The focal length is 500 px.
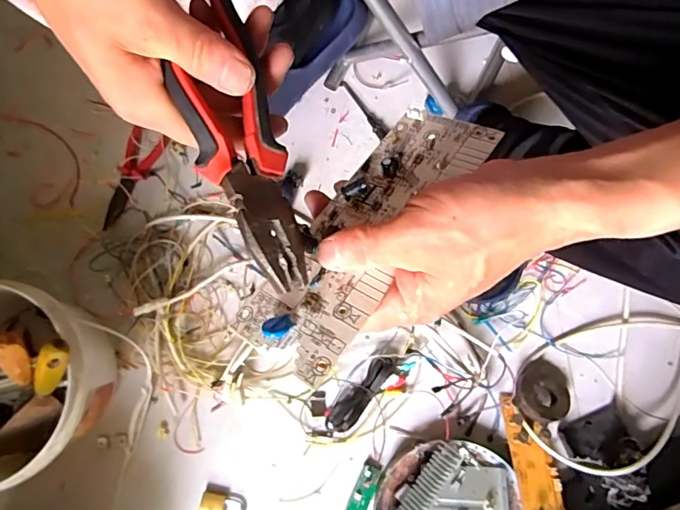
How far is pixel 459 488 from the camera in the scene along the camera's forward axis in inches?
25.93

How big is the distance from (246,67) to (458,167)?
0.448 feet

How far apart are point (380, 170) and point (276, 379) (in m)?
0.448

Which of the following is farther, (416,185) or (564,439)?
(564,439)

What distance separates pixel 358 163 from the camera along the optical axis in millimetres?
745

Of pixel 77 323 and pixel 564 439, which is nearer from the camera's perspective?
pixel 77 323

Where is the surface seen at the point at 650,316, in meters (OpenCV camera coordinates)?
(0.421, 0.084, 0.703)

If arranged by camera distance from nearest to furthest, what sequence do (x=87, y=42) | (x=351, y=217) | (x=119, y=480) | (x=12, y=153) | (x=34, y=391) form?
(x=87, y=42)
(x=351, y=217)
(x=34, y=391)
(x=119, y=480)
(x=12, y=153)

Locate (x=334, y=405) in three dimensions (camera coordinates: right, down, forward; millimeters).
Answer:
(-9, 203, 678)

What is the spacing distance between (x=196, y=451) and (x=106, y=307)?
0.785 ft

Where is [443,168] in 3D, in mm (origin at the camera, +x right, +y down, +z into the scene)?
(63, -53, 306)

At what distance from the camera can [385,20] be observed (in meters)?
0.606

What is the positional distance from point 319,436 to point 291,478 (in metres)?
0.065

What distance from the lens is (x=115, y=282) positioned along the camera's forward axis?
2.239 ft

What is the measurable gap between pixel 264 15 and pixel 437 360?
0.522 metres

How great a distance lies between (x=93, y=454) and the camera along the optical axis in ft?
2.178

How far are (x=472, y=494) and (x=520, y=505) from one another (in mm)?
64

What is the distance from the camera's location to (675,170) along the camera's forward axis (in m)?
0.241

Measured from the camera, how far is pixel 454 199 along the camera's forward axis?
241 mm

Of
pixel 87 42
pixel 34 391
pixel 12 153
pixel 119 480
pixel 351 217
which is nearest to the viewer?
pixel 87 42

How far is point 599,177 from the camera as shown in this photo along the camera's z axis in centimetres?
24.5

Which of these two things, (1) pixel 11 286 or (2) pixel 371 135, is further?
(2) pixel 371 135

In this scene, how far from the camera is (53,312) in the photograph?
54.5cm
